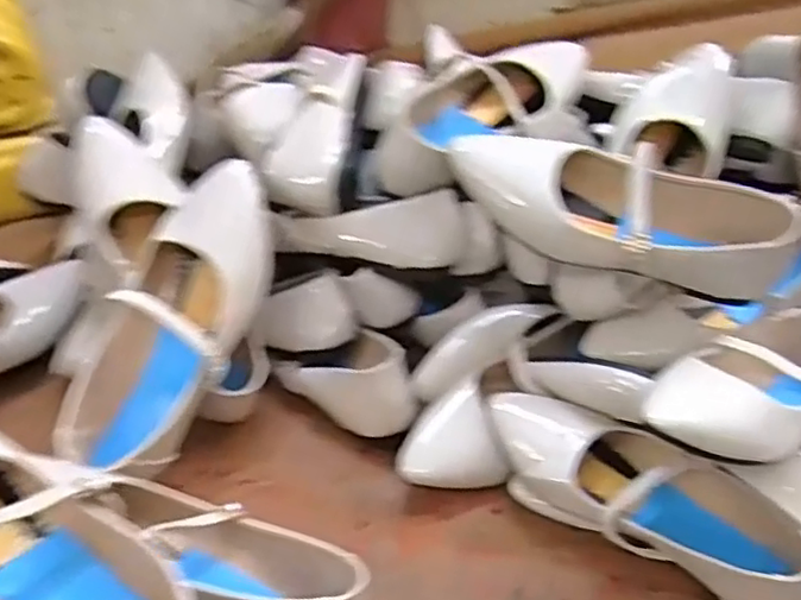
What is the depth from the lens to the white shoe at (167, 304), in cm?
55.9
